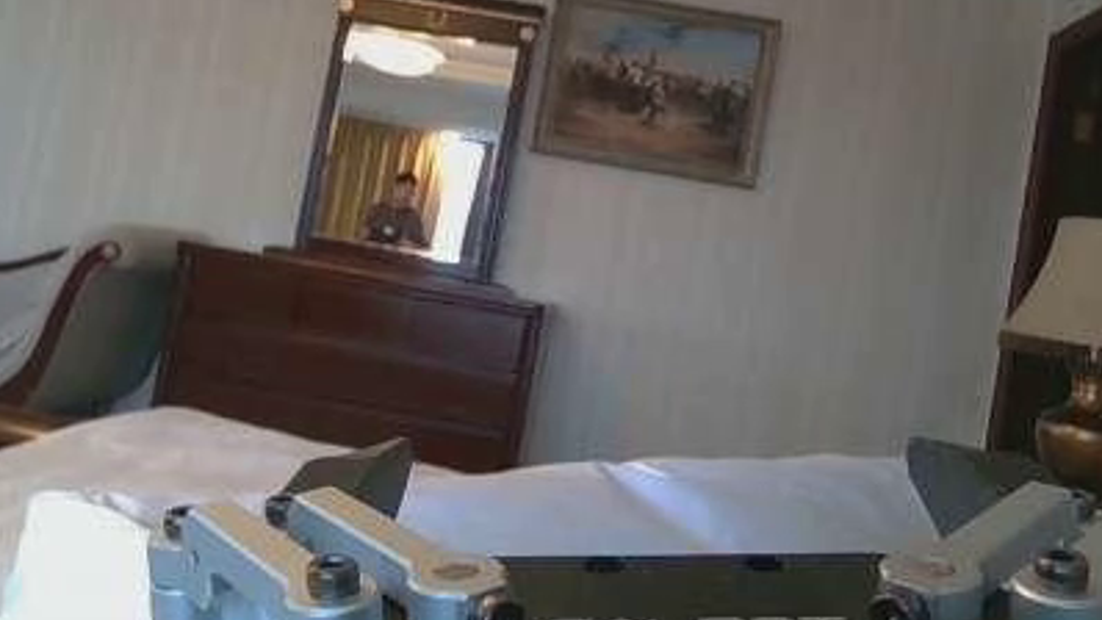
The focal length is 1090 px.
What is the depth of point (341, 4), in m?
3.700
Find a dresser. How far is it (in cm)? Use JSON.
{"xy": [311, 347], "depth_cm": 325.7}
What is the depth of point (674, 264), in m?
3.693
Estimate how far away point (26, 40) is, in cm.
377.7
